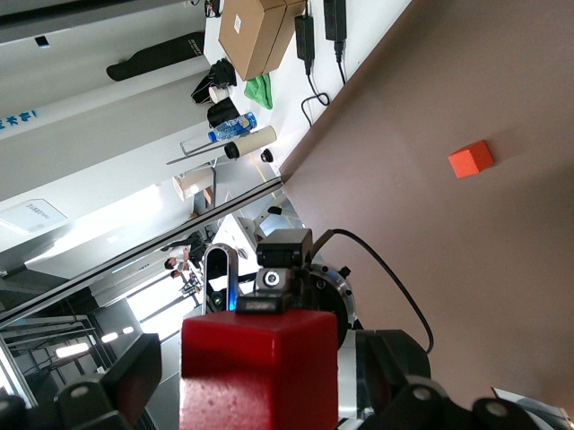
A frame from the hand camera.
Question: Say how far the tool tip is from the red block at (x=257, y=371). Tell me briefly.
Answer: 3.5 cm, roughly.

